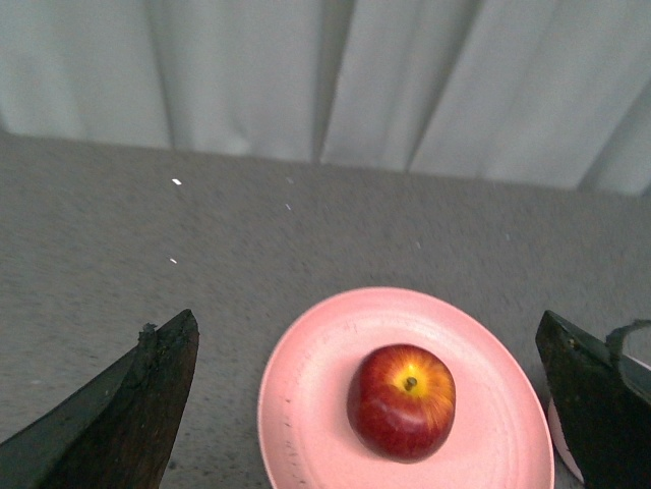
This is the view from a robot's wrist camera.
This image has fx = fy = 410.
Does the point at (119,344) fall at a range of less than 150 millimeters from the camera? no
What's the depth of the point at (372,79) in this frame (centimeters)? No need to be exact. approximately 47 centimeters
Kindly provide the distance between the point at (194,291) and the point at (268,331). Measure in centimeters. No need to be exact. approximately 8 centimeters
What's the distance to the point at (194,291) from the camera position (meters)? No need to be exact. approximately 0.39 meters
